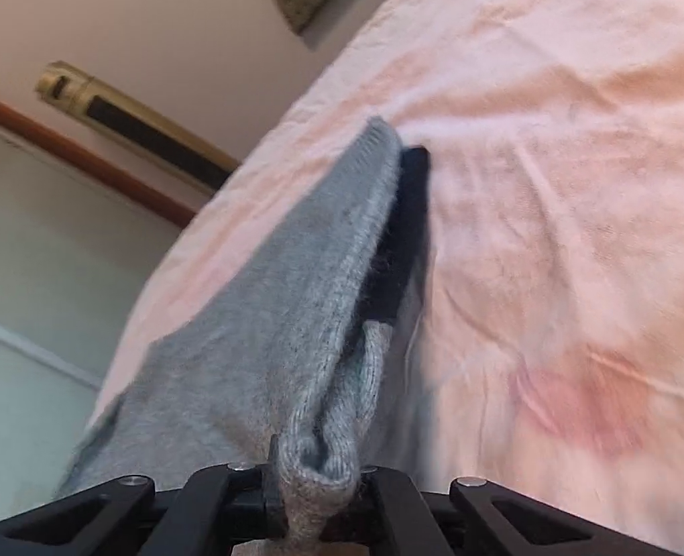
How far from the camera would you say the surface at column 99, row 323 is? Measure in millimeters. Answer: 1218
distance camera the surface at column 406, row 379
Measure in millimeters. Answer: 192
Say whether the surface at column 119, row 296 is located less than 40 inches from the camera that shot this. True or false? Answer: false
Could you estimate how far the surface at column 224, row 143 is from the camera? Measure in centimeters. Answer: 152.2
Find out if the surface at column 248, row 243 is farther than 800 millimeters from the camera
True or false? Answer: false
